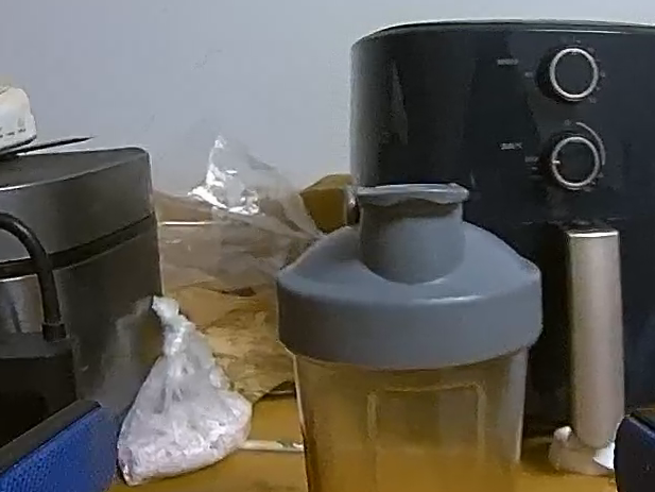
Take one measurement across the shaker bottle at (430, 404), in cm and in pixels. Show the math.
Physical size ≈ 7.7 cm
Edges: (300, 410), (523, 401)
Size in pixels = √((523 - 300)² + (410 - 401)²) = 223 px
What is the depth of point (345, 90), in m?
0.921
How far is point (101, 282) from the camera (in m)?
0.481
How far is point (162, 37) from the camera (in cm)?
89.4
